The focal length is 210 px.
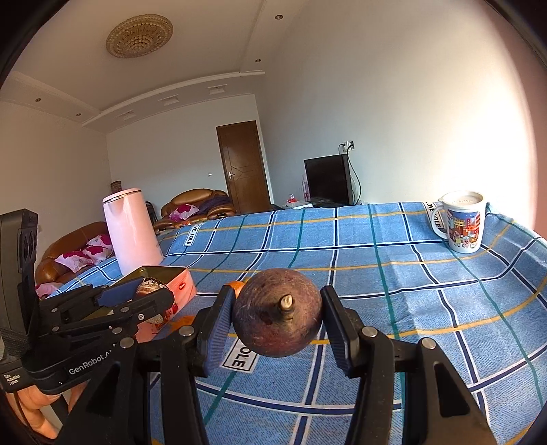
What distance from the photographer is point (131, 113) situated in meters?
2.899

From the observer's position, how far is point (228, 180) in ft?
14.344

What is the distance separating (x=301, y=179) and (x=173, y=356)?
2966 mm

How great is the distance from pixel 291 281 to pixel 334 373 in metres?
0.123

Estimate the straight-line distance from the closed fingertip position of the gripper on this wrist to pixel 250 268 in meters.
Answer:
0.269

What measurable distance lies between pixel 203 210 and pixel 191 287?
3.443m

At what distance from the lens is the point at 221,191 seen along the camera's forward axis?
3.965m

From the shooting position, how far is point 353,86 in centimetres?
127.7

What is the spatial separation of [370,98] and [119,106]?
157.13 inches

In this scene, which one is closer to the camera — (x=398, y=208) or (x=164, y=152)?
(x=398, y=208)

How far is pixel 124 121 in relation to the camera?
3085mm

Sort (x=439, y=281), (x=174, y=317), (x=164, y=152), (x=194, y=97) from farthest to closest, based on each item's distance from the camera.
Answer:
(x=164, y=152), (x=194, y=97), (x=174, y=317), (x=439, y=281)

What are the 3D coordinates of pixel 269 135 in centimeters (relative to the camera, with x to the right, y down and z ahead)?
(-13.6, -196.3, 378.7)

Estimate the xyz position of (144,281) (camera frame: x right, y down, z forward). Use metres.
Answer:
(-0.120, 0.041, 0.162)

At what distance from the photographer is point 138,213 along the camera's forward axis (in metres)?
0.450

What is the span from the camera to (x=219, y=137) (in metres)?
4.071

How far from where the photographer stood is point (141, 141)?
3.496 metres

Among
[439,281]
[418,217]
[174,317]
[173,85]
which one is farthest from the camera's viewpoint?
[173,85]

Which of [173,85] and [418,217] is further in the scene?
[173,85]

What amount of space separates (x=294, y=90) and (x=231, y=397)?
2916 millimetres

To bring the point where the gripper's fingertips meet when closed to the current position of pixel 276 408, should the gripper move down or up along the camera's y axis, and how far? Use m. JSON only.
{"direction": "down", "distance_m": 0.104}

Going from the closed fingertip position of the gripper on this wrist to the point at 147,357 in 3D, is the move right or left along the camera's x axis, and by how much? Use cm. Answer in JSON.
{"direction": "left", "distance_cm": 5.1}

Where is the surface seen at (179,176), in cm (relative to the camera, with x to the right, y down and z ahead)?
(-203.1, -125.0, 395.3)

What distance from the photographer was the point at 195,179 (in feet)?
13.406

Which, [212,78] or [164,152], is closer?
[212,78]

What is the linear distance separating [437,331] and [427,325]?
1.4 cm

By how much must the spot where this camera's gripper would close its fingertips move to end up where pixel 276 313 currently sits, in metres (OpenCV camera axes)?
(-0.001, -0.002, -0.040)
